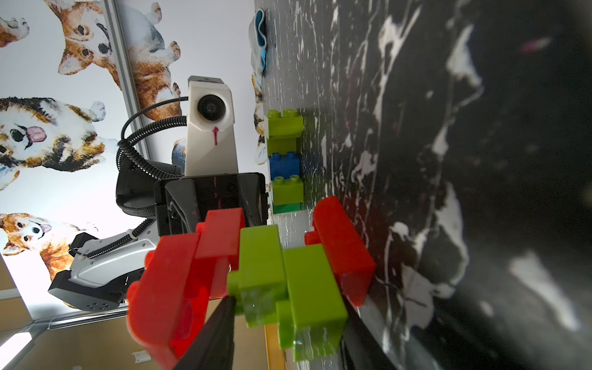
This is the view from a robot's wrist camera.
Question: Hey, is the red lego brick @ (336, 234) within 2 inches of your fingertips right now?
Answer: yes

